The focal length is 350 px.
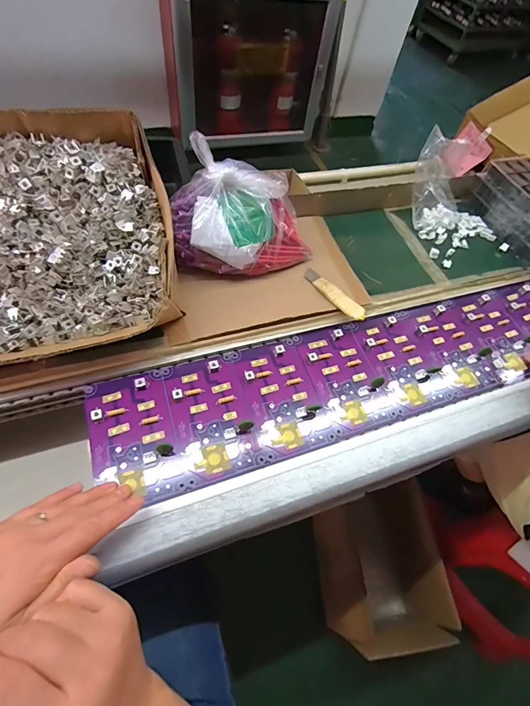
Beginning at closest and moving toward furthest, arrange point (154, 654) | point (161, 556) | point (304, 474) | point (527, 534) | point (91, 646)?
1. point (91, 646)
2. point (161, 556)
3. point (304, 474)
4. point (154, 654)
5. point (527, 534)

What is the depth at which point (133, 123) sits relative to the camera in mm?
410

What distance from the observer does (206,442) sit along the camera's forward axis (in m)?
0.370

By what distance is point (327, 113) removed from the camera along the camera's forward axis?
2020mm

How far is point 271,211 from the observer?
0.446 metres

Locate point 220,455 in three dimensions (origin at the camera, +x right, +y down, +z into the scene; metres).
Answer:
(-0.046, 0.107, 0.363)

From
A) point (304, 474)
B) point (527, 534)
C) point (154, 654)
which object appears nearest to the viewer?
point (304, 474)

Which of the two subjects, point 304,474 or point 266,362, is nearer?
point 304,474

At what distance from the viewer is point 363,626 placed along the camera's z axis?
0.780 m

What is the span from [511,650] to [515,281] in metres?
0.869

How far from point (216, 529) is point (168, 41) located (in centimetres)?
174.3

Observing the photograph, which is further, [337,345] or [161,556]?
[337,345]

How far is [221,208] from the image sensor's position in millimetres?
423

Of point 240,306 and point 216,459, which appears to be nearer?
point 216,459

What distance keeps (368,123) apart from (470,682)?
2.744m

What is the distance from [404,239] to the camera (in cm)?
57.0

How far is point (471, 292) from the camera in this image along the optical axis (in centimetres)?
53.2

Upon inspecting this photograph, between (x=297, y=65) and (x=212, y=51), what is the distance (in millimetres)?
418

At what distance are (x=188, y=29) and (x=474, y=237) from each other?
1.456 metres

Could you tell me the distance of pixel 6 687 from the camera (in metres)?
0.172

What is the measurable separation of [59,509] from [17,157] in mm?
378

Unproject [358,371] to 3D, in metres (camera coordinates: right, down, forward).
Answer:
(0.117, 0.023, 0.438)

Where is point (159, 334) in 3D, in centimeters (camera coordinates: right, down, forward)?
(-12.5, -2.2, 41.2)
